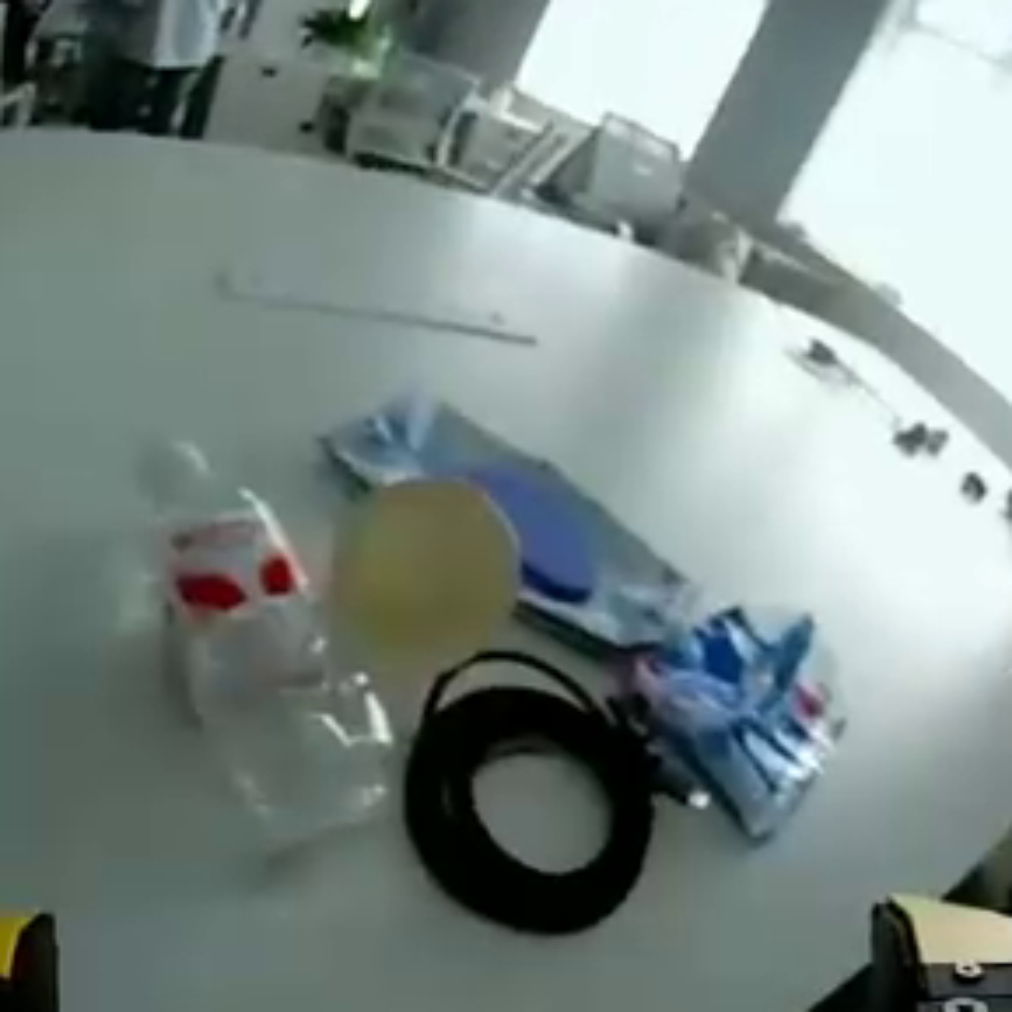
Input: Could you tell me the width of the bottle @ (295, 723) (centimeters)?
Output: 5.4 centimeters.
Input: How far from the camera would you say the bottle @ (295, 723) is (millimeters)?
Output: 260 millimeters.
